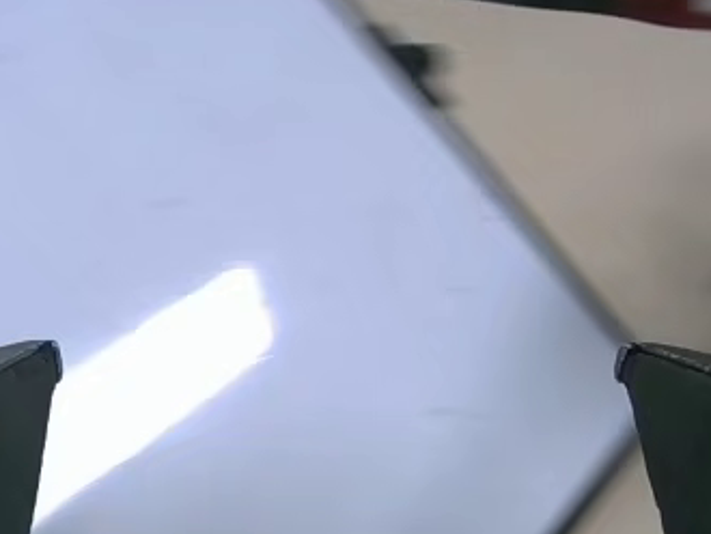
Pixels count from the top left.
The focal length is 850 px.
**If you measured from the camera, would point (623,369) or point (498,265) be closer?**
Point (623,369).

**If you measured from the camera, would point (339,229) or point (608,321) be closer?**
Point (339,229).

**What is the distance between the camera and point (279,35)? Roughly is fine. Don't use digits.**
Ten inches.

**Say the depth of point (149,7). Roughly is fine. Don't use digits.**
Nine inches.

